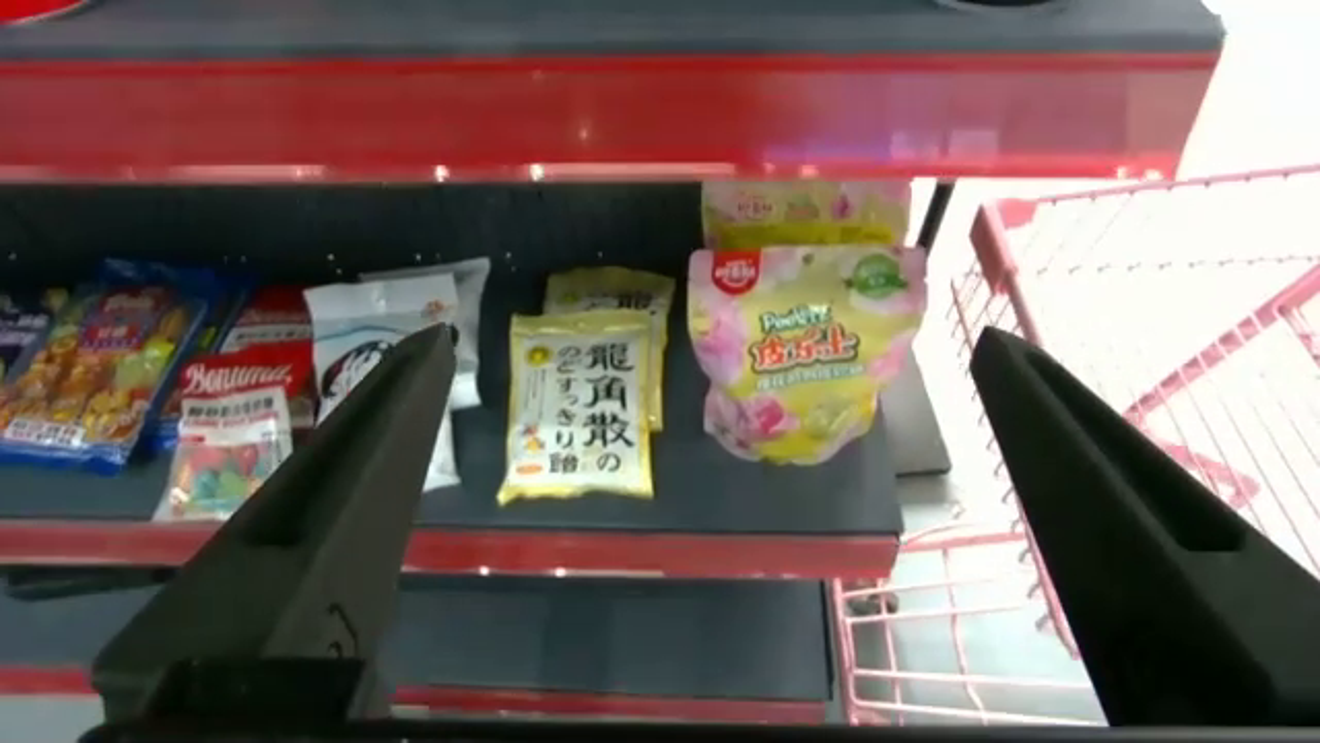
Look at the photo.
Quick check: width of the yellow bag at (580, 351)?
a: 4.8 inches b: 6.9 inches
a: 4.8 inches
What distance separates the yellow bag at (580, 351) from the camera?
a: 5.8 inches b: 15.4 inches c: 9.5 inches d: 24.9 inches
d: 24.9 inches
